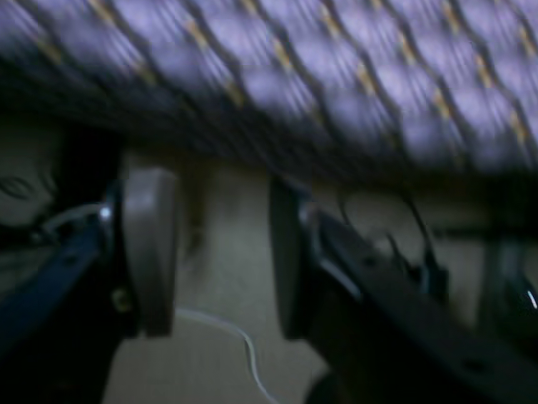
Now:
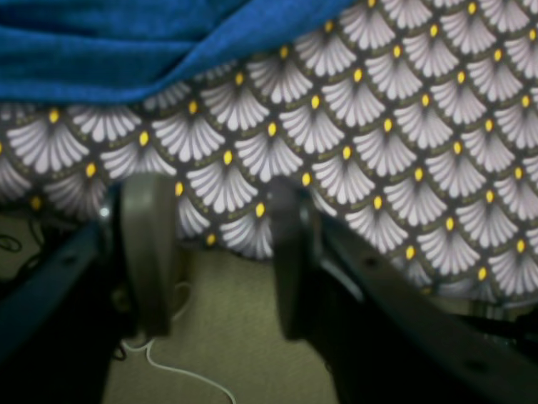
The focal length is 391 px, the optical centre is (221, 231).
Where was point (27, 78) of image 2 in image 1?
out of view
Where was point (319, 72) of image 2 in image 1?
out of view
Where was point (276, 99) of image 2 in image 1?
out of view
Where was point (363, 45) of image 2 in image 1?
out of view
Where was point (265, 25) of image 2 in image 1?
out of view
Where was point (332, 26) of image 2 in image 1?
out of view
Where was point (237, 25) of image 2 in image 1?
out of view
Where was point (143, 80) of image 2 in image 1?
out of view
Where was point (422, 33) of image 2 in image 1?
out of view
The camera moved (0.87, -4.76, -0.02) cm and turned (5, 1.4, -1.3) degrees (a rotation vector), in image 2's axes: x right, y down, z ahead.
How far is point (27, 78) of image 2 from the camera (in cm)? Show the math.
Match in image 1: out of view, so can't triangulate
Depth ~ 16.4 cm
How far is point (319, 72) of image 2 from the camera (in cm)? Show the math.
Match in image 1: out of view, so can't triangulate
Depth ~ 19.4 cm
